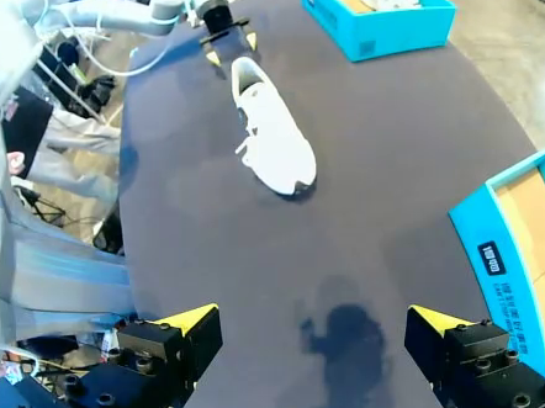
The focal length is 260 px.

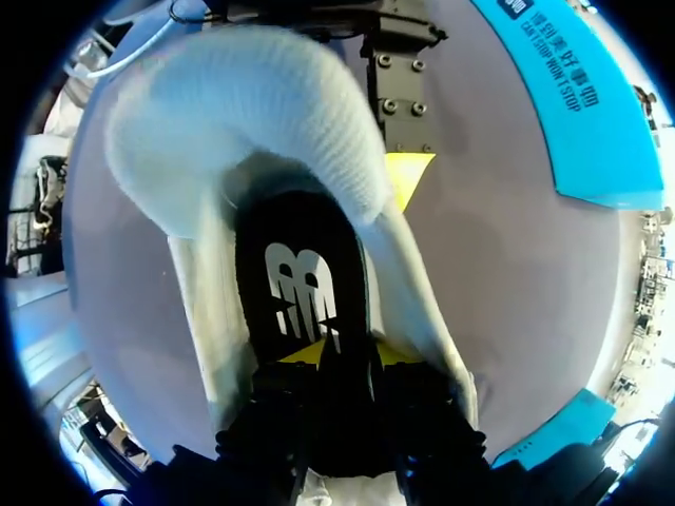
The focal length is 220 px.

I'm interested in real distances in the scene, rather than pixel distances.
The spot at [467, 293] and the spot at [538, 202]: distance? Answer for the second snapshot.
Around 118 millimeters, point to point.
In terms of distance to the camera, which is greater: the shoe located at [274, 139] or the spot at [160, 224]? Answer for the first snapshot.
The spot at [160, 224], I'd say.
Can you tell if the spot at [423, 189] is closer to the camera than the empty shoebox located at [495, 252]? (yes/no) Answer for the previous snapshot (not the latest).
no
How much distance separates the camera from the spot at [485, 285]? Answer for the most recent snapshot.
The camera is 150 millimeters from the spot at [485, 285].
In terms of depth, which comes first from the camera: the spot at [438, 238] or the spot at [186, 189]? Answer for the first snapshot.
The spot at [438, 238] is in front.
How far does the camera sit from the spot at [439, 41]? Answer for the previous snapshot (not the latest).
The spot at [439, 41] sits about 486 millimeters away.
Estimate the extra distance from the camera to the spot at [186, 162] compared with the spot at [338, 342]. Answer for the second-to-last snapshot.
179 millimeters behind.
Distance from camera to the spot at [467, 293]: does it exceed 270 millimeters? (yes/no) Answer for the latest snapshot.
no
